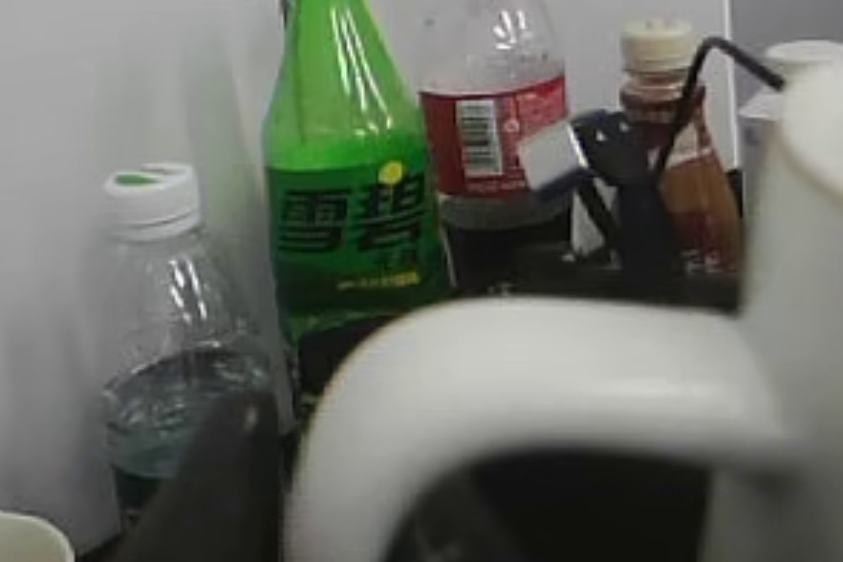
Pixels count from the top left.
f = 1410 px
estimated width of the green label at (356, 245):
2.3 inches
measured depth of the bottle at (491, 84):
22.5 inches
the green label at (356, 245) camera distance:
19.8 inches
